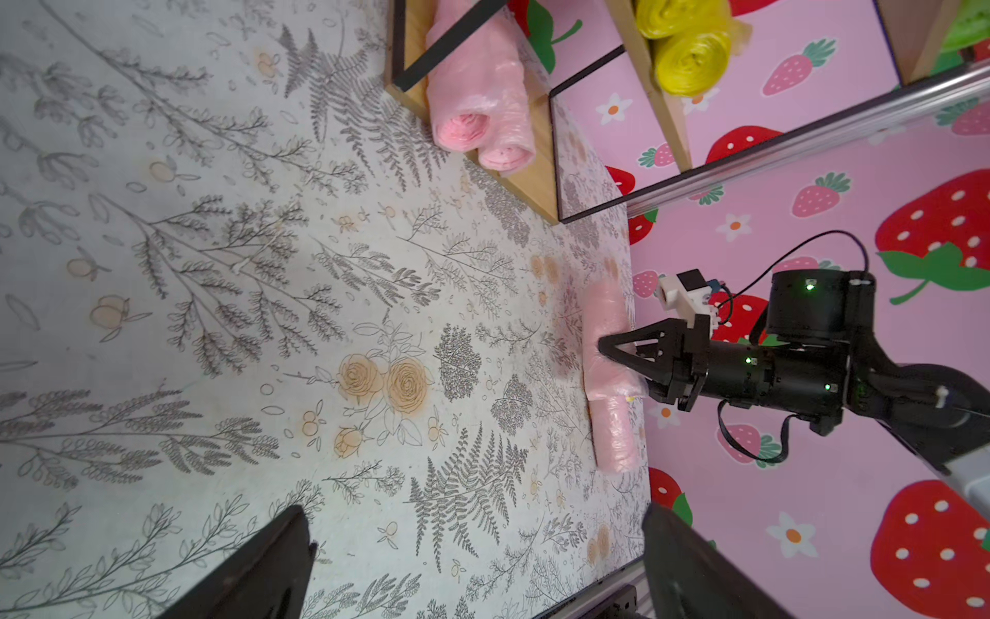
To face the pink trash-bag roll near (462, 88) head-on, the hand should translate 1.6 cm left and 11.8 cm up.
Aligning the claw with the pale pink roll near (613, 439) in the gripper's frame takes 17.6 cm right and 25.4 cm down.
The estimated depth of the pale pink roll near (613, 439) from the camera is 46.3 cm.
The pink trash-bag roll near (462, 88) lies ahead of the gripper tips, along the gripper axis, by 26.1 cm.
